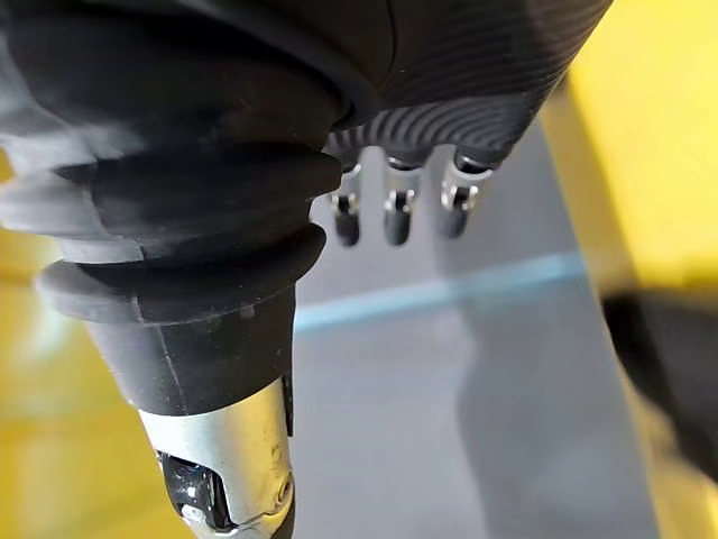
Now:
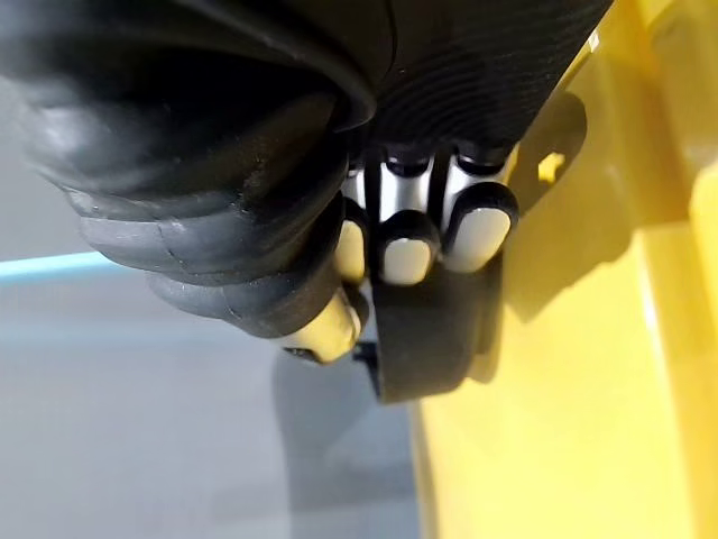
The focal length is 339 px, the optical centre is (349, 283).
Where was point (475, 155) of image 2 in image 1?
on the gripper
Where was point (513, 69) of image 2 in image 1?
on the gripper
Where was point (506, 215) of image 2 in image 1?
moved
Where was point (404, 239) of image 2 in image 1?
moved
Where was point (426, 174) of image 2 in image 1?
moved
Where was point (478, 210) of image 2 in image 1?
moved
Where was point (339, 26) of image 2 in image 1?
on the gripper
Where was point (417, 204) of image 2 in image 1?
moved
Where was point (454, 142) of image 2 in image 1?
on the gripper
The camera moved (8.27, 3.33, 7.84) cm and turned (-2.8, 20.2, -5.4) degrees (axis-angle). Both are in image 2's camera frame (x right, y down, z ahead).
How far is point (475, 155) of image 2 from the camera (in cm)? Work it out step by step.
In image 1: it moves with the camera, so can't triangulate
Depth ≈ 10.1 cm
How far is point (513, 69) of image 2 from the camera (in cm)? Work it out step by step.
In image 1: it moves with the camera, so can't triangulate
Depth ≈ 7.9 cm
